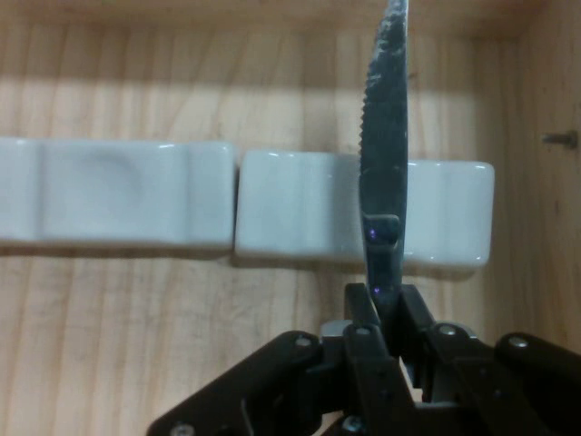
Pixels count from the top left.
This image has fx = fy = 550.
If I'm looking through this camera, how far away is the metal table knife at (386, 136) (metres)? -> Looks like 0.177m.
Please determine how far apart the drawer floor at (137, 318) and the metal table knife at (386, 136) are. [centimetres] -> roughly 13.4cm
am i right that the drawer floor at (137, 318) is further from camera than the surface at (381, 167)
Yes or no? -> yes
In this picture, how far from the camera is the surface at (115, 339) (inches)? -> Roughly 9.3in from the viewpoint.
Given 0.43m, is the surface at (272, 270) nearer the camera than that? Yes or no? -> yes
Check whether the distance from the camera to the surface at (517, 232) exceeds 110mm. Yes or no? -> yes
